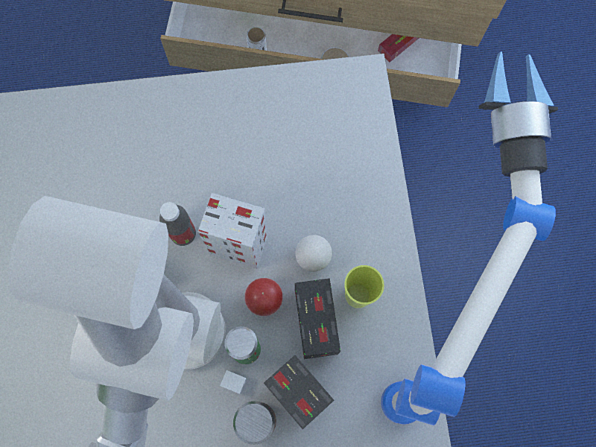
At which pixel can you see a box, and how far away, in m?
[299, 392], 1.033 m

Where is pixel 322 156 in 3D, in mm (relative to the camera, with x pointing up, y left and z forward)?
(131, -49, 1309)

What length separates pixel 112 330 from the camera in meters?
0.665

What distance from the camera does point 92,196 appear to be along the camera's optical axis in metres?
1.282

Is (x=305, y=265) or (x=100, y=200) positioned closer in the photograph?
(x=305, y=265)

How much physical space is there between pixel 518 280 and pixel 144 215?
1203 mm

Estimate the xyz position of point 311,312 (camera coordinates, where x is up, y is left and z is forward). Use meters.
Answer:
(-0.153, -0.024, 1.154)

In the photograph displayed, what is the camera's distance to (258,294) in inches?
46.14

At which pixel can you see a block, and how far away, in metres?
[233,382], 1.167 metres

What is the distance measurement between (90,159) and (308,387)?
2.042 feet

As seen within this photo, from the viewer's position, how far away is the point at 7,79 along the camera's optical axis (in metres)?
2.152

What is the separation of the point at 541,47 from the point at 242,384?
1.614m

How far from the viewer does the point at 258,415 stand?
106.2 cm

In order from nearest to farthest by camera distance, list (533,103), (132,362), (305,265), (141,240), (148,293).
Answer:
(141,240) → (148,293) → (132,362) → (533,103) → (305,265)

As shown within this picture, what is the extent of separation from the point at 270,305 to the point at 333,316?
11.1 cm

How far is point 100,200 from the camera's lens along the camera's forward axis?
50.39 inches

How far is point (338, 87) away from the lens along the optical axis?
1.348m

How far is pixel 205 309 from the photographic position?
3.565 ft

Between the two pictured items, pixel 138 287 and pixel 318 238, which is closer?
pixel 138 287
